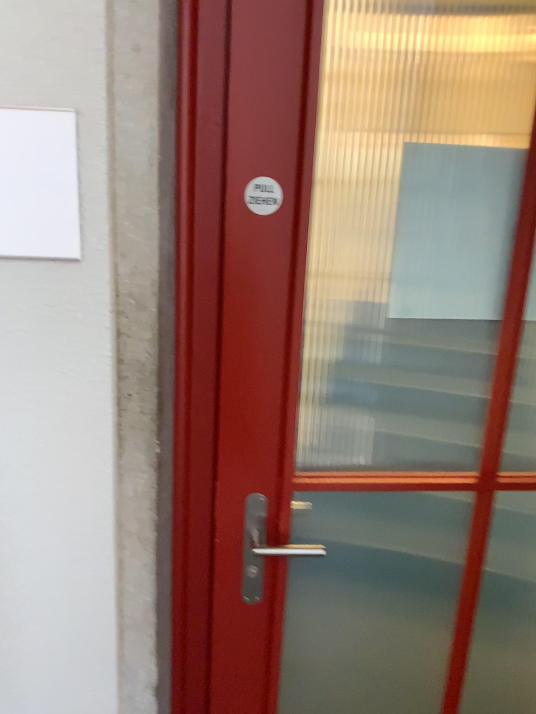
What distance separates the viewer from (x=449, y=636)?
3.94ft

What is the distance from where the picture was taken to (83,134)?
0.86 metres

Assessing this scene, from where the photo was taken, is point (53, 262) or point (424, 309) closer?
point (53, 262)

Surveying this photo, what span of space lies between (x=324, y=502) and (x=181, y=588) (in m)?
0.32

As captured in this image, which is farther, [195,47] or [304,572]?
[304,572]

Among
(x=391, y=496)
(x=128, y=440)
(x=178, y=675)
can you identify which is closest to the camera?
(x=128, y=440)

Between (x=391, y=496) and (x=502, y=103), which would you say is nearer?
(x=502, y=103)

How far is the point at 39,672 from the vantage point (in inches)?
42.4

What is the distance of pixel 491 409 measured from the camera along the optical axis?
1084mm

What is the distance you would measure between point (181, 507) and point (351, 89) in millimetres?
779

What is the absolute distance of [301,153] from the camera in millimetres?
930

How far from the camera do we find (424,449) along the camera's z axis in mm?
1132

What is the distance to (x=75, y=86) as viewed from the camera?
84cm

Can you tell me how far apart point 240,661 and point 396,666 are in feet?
1.09

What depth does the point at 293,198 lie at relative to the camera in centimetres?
95

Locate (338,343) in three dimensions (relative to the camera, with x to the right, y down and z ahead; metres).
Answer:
(0.13, -0.01, 1.09)

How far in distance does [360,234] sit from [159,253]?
363 mm

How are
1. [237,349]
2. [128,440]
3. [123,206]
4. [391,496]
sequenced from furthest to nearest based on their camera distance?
[391,496]
[237,349]
[128,440]
[123,206]

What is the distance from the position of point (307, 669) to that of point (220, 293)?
0.78 metres

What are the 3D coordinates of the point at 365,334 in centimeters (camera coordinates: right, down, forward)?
(18, -3, 110)

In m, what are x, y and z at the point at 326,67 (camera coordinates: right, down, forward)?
(0.09, -0.43, 0.89)

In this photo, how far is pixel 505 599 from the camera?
3.79 ft

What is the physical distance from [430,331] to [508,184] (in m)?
0.29
